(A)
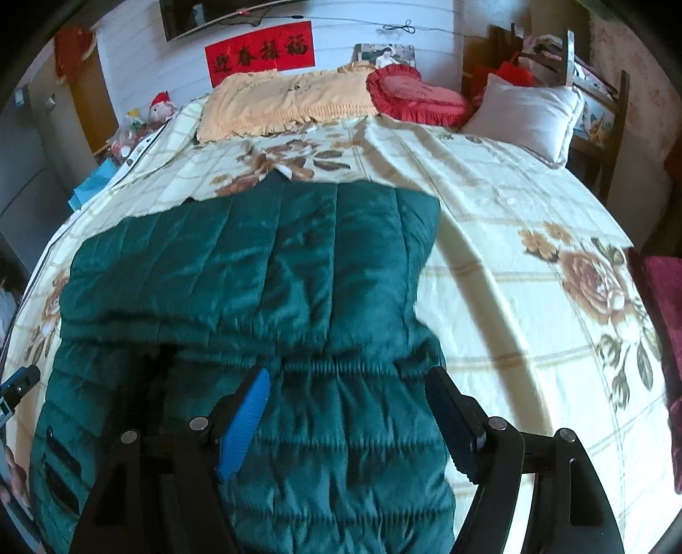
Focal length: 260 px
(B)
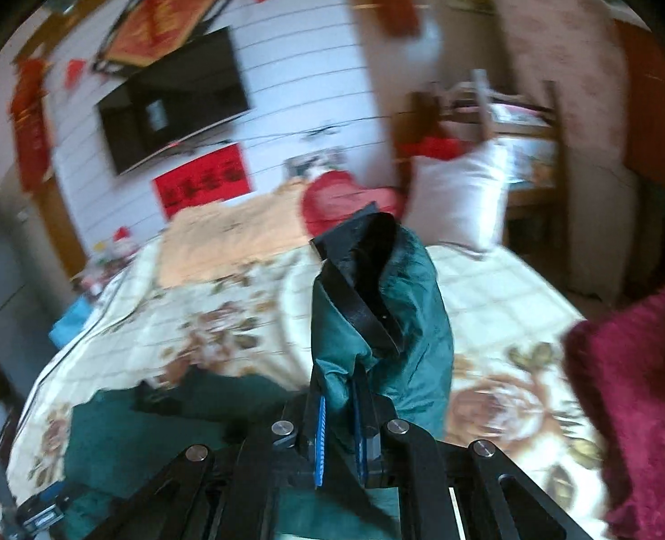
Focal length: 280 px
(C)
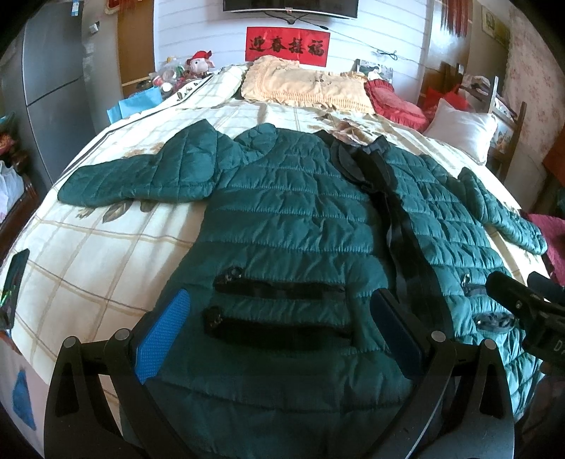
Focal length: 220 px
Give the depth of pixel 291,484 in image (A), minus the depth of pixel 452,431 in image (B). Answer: -134 mm
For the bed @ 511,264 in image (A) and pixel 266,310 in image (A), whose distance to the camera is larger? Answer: the bed @ 511,264 in image (A)
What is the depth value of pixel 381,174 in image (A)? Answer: 358 mm
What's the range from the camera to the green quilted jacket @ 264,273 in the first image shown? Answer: 166 mm
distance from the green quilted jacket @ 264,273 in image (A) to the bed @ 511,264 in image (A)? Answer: 247 mm
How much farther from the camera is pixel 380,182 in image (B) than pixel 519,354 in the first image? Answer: 1005 mm
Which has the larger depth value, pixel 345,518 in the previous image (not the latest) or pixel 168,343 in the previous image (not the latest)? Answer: pixel 168,343 in the previous image (not the latest)
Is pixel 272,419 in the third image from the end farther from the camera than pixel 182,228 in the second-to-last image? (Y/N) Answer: N
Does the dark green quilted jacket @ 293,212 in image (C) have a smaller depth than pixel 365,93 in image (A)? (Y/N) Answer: Y
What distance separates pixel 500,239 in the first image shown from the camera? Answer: 266 mm
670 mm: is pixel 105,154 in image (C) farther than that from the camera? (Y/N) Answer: N
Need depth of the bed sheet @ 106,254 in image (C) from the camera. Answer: 219 mm
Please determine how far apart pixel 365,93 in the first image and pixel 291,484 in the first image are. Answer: 985 mm
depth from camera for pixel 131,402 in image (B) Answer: 361 mm
